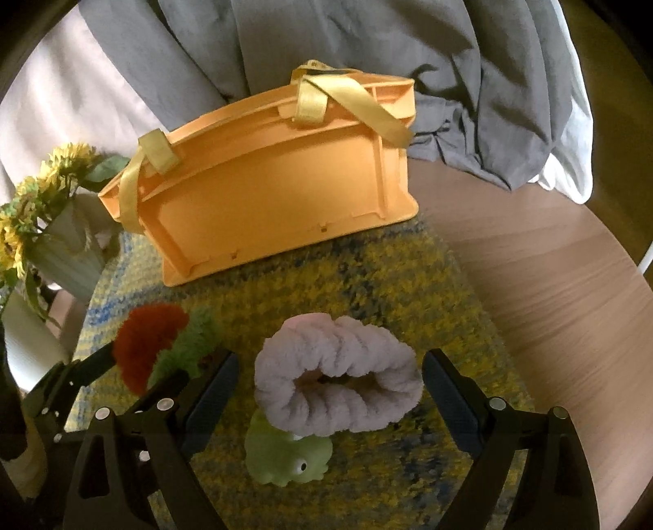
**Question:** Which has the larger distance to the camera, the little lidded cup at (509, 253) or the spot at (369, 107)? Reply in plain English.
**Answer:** I can't spot any little lidded cup.

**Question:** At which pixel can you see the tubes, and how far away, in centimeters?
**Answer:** I don't see the tubes anywhere in the frame.

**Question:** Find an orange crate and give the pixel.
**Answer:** (278, 196)

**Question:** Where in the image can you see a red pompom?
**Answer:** (147, 343)

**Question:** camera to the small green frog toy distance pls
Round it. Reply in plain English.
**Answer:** 10 centimeters.

